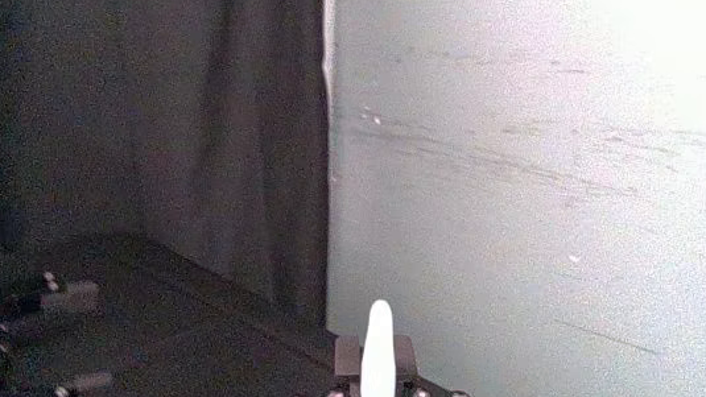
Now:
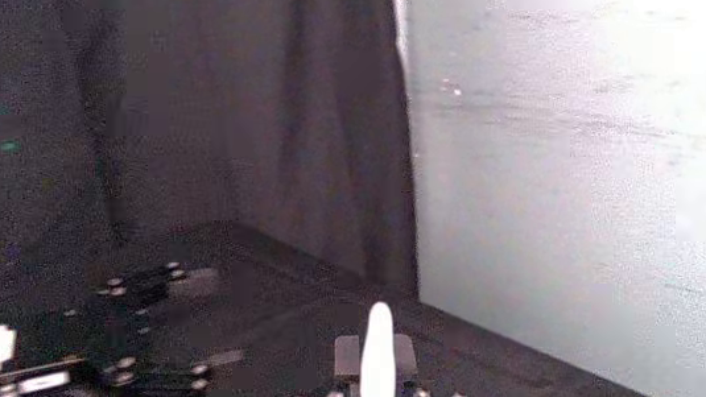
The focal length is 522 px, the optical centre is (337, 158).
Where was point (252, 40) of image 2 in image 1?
[174, 48]
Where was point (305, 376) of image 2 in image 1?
out of view
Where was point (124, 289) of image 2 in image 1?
out of view
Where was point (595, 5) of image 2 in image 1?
[508, 51]
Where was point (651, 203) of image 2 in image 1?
[547, 243]
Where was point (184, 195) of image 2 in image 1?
[85, 203]
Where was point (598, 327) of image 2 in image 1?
[493, 360]
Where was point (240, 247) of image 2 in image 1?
[140, 262]
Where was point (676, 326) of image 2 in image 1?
[562, 361]
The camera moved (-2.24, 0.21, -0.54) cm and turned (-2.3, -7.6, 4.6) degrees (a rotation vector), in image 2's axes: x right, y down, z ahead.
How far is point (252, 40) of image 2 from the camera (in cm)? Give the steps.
Same point in image 1: (174, 48)
Lens distortion: small
With the camera's turn undone = (174, 48) rotated by (2.3, 7.6, -4.6) degrees = (237, 40)
Disparity in x = 237 - 252 = -15 px
Pixels from centre = 237 - 337 = -100 px
Depth = (focal length * move right - pixels from centre * move ahead) / disparity = (522 * (-2.24) - (-100) * (-0.54)) / (-15) = (-1169.28 - 54) / (-15) = -1223.28 / (-15) = 81.6 cm
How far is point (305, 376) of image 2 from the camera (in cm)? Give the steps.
Same point in image 1: out of view, so can't triangulate
Depth ~ 45.7 cm
